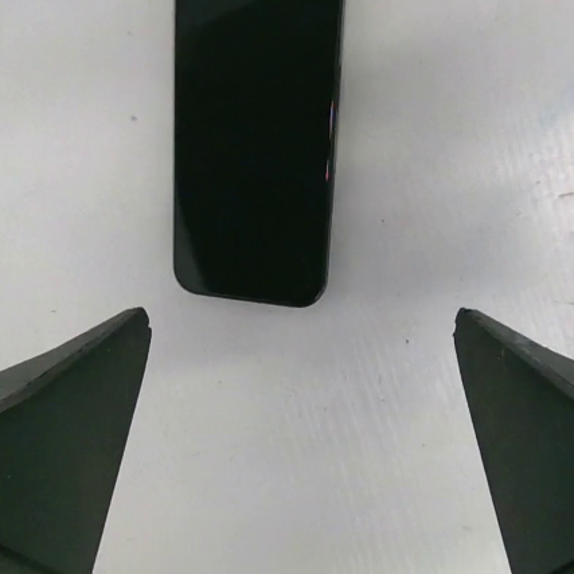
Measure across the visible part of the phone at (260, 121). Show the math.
True size ≈ 7.2 cm
Endpoints: (175, 119), (336, 123)
Size in pixels = √((336 - 175)² + (123 - 119)²) = 161 px
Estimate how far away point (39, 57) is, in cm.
24.9
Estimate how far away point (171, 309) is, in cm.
25.3
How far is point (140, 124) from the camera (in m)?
0.242
